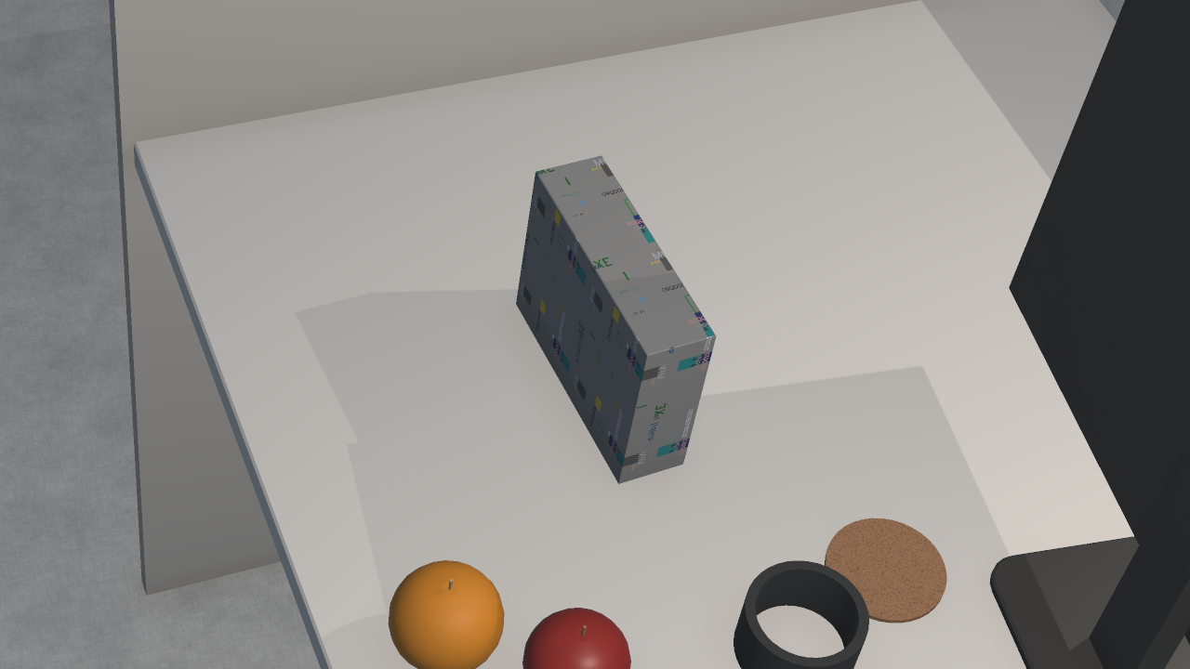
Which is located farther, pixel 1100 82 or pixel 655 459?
pixel 655 459

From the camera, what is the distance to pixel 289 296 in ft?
5.76

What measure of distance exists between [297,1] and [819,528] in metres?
0.61

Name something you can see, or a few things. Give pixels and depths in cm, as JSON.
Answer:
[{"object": "box", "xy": [613, 319], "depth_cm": 159.6}, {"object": "coaster", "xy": [889, 568], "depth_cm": 164.7}]

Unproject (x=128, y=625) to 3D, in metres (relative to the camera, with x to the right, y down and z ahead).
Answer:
(-0.504, 0.315, 2.332)

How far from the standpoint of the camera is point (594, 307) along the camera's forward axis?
162.4 cm

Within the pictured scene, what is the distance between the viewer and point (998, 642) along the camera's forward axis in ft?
5.31

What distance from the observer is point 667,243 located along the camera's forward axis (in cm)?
184.8

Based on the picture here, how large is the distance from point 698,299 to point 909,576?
0.31m

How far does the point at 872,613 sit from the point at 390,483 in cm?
37.8

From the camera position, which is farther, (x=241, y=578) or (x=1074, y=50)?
(x=241, y=578)

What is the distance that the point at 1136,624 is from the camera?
1548mm

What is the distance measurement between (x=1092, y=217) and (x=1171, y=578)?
0.28 meters

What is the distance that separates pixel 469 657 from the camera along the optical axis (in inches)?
59.01

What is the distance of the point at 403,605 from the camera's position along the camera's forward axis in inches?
59.10

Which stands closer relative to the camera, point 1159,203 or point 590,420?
point 1159,203

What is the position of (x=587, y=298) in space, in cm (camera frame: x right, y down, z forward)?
(-0.6, -2.7, 163.3)

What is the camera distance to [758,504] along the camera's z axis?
5.500ft
